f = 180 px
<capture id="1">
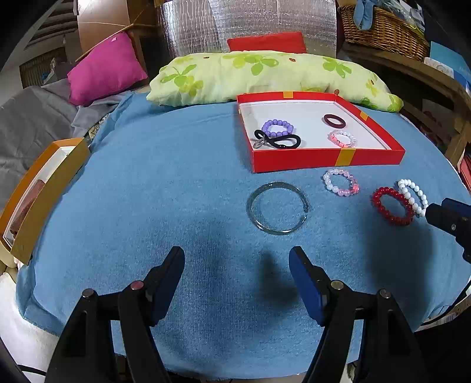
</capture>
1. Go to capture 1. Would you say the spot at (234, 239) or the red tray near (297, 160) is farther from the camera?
the red tray near (297, 160)
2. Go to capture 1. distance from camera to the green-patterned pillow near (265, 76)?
371mm
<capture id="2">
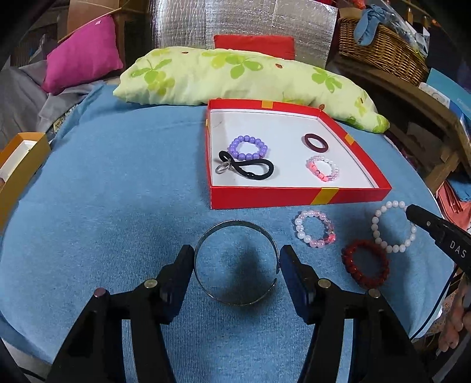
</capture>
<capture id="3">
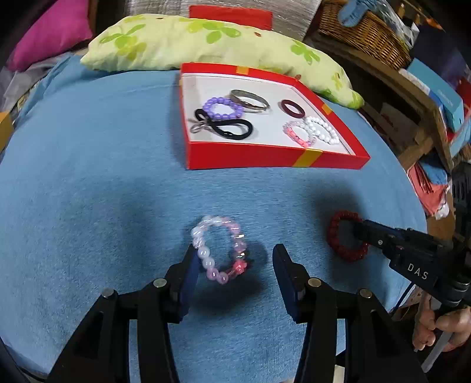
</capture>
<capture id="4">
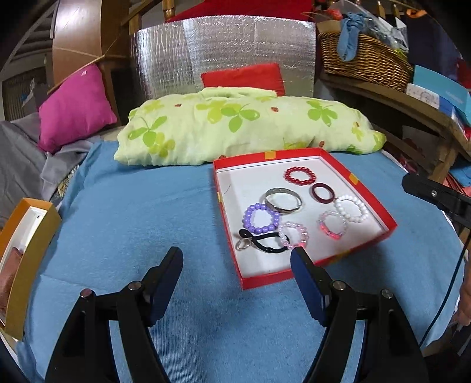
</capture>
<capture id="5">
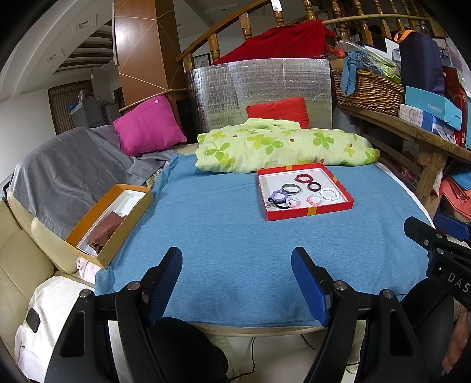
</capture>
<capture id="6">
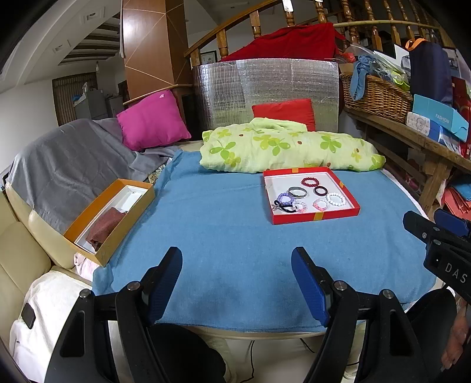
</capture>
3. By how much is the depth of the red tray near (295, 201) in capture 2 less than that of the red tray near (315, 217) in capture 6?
259mm
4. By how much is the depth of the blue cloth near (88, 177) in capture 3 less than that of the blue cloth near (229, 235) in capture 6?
327mm
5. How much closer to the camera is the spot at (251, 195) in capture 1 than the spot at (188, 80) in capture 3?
65mm
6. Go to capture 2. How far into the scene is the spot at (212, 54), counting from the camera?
332mm
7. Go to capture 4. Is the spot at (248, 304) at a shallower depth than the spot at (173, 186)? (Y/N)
Y
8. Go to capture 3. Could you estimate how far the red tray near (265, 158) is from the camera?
168mm
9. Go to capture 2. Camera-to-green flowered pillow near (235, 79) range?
336mm
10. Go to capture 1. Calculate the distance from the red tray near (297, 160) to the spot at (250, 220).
95mm
